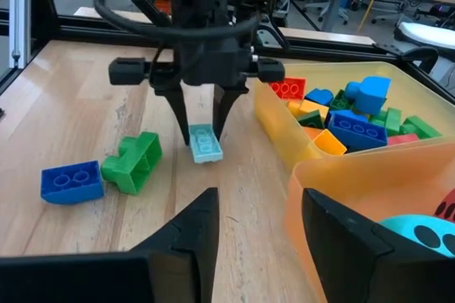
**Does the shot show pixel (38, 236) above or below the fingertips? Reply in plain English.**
In the shot, pixel (38, 236) is below the fingertips.

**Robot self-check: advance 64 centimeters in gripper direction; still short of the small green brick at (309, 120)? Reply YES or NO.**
NO.

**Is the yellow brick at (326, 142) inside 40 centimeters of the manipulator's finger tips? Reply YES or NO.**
YES.

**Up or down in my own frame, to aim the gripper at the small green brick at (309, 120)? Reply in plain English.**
To aim directly at the small green brick at (309, 120), the end effector must shift, in its own frame, down.

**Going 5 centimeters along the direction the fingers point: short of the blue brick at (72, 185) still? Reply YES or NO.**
YES.

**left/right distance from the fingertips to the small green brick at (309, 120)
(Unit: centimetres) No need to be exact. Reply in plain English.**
To be in line with the small green brick at (309, 120), the fingertips should slide 8 centimeters to the right.

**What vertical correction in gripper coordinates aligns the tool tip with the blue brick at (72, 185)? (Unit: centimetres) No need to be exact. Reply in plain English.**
For the arm to point straight at the blue brick at (72, 185), its up/down shift in the tool frame is 6 centimeters down.

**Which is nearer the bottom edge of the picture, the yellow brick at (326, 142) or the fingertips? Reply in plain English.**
The fingertips are nearer the bottom of the picture than the yellow brick at (326, 142).

